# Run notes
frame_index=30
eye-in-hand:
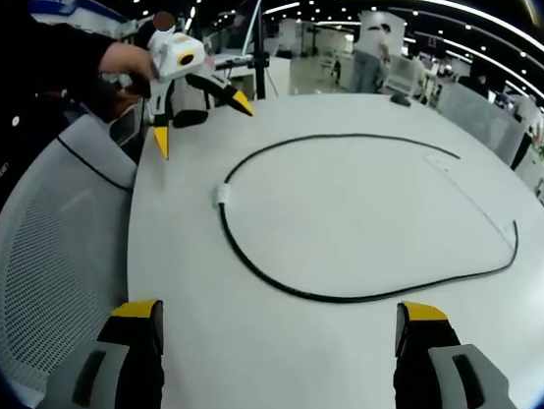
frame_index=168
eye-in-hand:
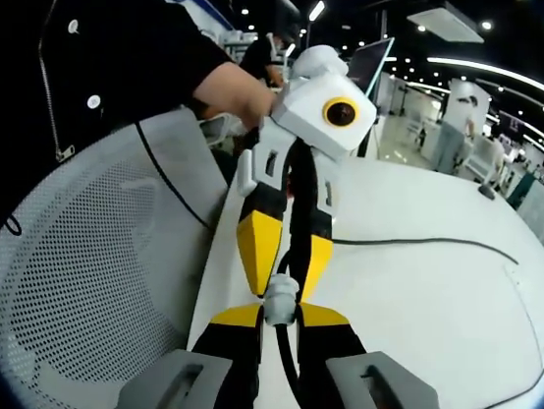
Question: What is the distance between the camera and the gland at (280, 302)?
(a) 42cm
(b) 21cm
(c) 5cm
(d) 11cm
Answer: (d) 11cm

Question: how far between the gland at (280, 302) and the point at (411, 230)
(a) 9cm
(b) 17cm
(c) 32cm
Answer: (c) 32cm

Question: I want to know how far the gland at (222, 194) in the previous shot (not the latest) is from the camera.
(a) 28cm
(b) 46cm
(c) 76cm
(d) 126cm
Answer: (a) 28cm

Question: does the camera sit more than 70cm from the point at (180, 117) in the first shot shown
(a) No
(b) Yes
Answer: (a) No

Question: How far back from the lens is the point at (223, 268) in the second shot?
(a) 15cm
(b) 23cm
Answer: (b) 23cm

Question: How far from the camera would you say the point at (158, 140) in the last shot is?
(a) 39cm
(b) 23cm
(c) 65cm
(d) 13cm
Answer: (b) 23cm

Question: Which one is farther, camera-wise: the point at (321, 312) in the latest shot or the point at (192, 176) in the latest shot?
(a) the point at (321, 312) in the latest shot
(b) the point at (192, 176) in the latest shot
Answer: (b) the point at (192, 176) in the latest shot

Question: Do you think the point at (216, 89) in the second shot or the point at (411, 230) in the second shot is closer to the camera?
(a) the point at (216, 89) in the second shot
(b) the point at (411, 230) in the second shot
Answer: (a) the point at (216, 89) in the second shot

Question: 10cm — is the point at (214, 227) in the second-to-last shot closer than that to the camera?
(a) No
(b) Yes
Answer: (a) No

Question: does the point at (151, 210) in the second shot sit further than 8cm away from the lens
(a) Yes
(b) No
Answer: (a) Yes

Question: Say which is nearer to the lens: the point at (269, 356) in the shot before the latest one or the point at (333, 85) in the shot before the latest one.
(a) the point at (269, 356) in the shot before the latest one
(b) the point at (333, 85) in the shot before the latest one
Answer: (a) the point at (269, 356) in the shot before the latest one

